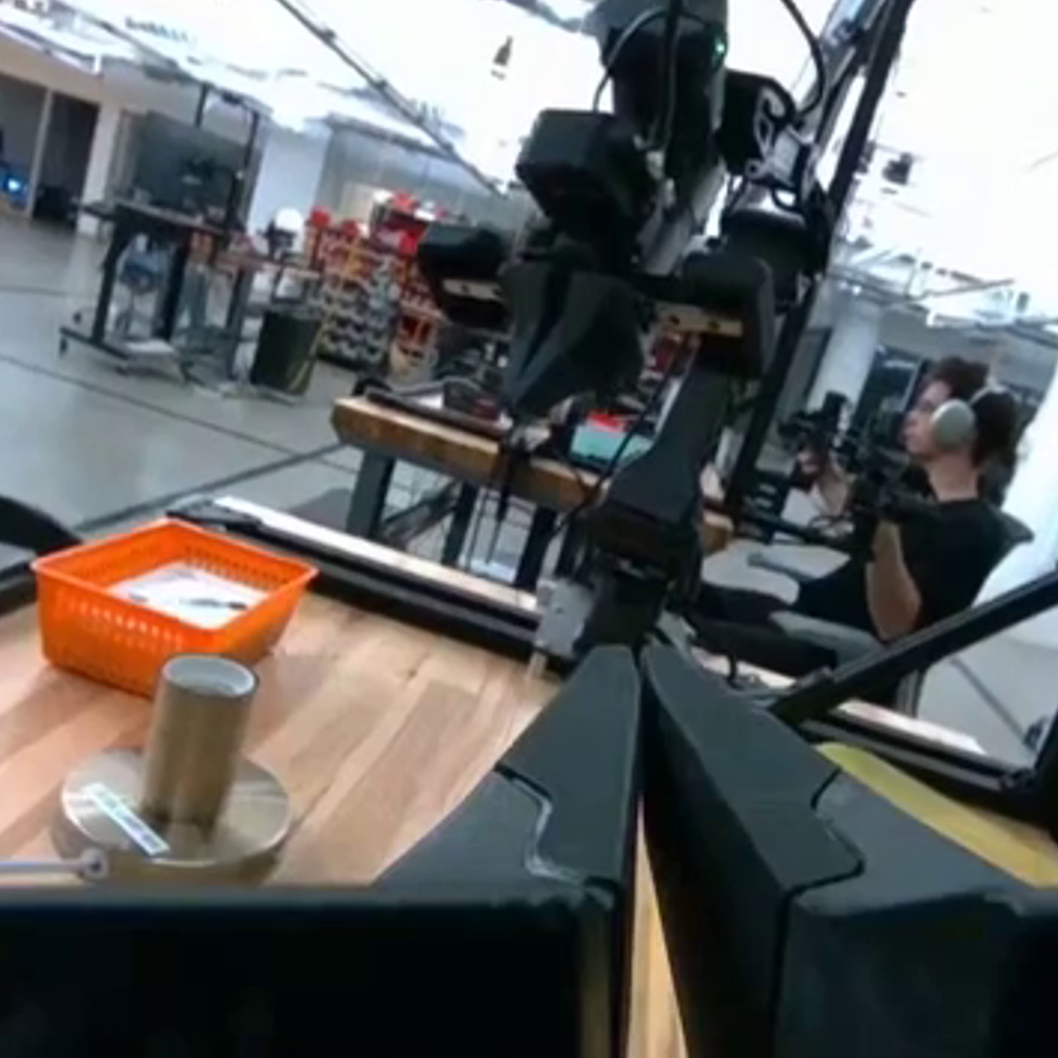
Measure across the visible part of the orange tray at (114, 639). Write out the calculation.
True span ≈ 17.0 cm
Edge pixels: (43, 642), (300, 563)
Span in the image = √((300 − 43)² + (642 − 563)²) = 269 px
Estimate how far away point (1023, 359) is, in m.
4.11
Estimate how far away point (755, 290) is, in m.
0.46
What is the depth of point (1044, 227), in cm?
392.8
